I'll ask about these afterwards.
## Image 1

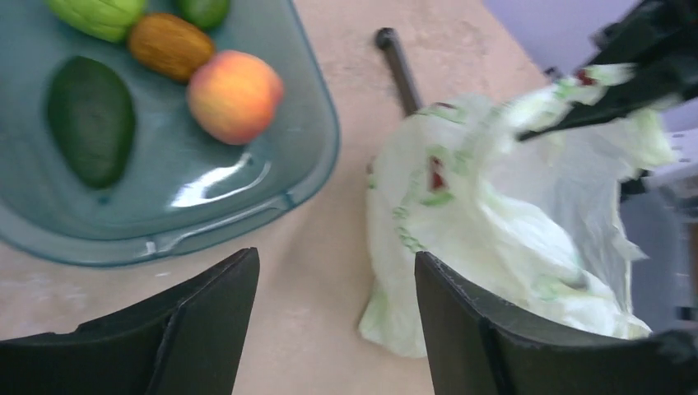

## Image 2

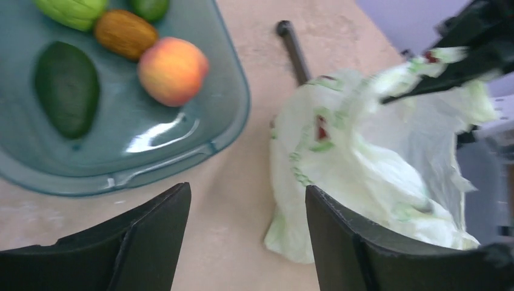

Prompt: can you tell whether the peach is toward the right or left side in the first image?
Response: left

